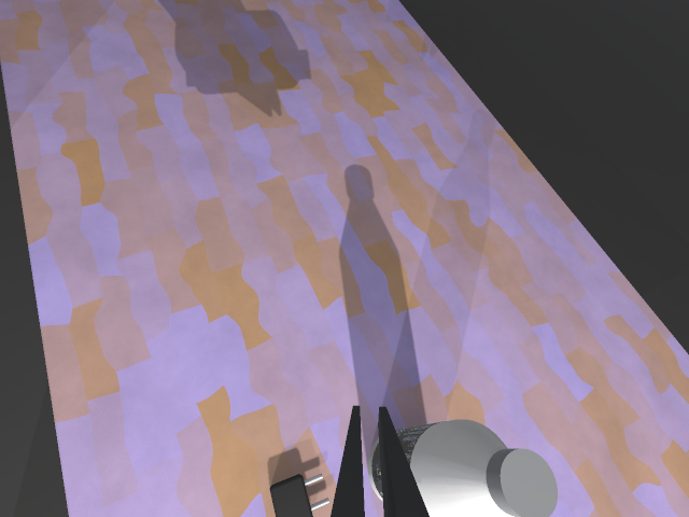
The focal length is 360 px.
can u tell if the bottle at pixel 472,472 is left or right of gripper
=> Right
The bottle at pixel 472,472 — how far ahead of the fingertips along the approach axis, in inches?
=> Around 1.3in
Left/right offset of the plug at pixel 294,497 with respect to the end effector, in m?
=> Left: 0.054m
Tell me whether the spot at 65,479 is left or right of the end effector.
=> Left
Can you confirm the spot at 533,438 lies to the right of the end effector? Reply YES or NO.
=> YES
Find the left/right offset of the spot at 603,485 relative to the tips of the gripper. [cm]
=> Right: 24.8cm
